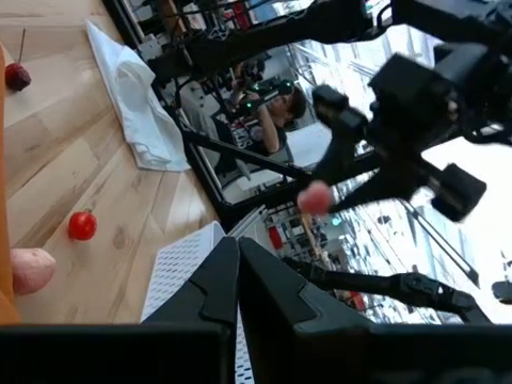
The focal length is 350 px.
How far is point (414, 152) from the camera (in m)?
0.334
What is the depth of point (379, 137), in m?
0.355
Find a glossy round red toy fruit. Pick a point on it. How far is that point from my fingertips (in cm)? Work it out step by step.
Where the fingertips would meet: pixel (243, 255), depth ≈ 11.0 cm
Glossy round red toy fruit: pixel (82, 227), depth ≈ 30.1 cm
Forward = object depth − fingertip depth = 30.1 − 11.0 = 19.1 cm
Right of the fingertips ≈ -12.3 cm
Down from the fingertips ≈ 0.9 cm
Total distance = √(forward² + right² + down²) = √(19.1² + (-12.3)² + 0.9²) = 22.7 cm
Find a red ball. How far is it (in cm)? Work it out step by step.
Pixel: (18, 79)
Edges: (18, 63), (18, 91)
Apparent span = 91 − 63 = 28 px
Physical span ≈ 2.3 cm
Depth = focal length × physical span ÷ apparent span = 350 × 2.3 ÷ 28 = 28.7 cm
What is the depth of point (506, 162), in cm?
297.7
